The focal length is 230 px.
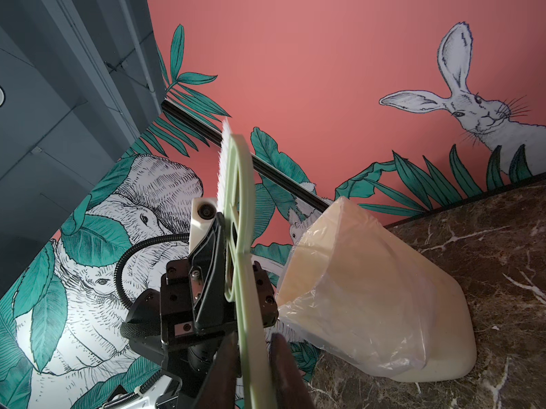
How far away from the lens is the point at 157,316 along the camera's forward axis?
0.784 feet

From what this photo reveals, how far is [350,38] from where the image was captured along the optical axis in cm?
45.5

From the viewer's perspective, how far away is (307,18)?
1.522 feet

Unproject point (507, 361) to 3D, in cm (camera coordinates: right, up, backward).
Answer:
(31.6, -20.0, -33.6)

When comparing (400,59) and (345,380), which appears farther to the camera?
(345,380)

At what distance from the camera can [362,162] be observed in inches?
26.60

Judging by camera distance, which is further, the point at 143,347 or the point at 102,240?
the point at 102,240

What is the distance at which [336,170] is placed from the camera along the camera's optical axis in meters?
0.759

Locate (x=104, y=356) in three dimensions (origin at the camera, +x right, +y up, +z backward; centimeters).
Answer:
(-51.9, -43.7, -64.4)

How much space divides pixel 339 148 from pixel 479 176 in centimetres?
30.5

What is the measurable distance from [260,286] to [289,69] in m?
0.512

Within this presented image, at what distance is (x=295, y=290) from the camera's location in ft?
1.591

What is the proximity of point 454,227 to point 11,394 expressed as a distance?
4.051ft

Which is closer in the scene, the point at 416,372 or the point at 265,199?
the point at 416,372

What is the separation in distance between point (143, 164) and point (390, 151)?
810mm

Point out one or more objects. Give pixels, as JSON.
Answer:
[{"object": "clear plastic bag", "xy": [370, 283]}]

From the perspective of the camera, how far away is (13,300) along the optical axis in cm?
62.1

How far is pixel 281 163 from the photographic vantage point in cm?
88.6
